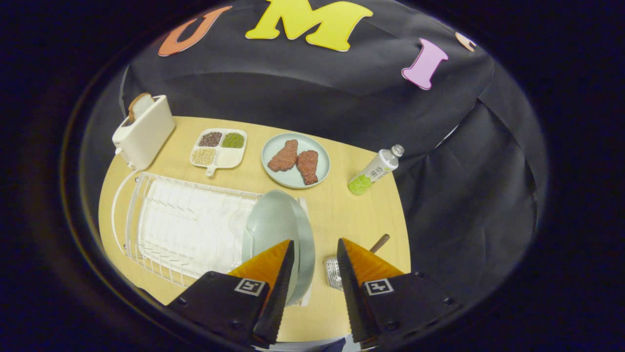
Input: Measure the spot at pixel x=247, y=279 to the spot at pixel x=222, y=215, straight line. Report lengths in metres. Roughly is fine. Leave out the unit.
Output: 0.30
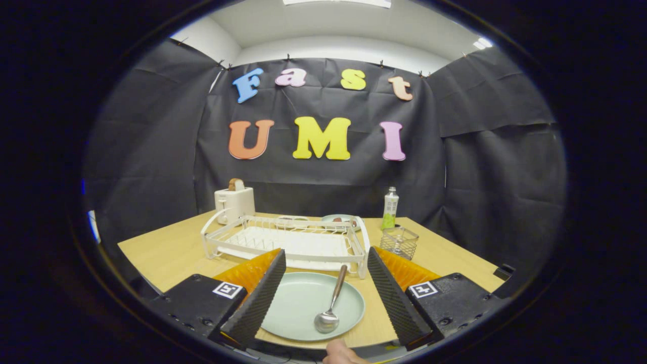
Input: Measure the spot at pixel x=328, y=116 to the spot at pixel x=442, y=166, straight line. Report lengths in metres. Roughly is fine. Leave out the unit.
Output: 0.88
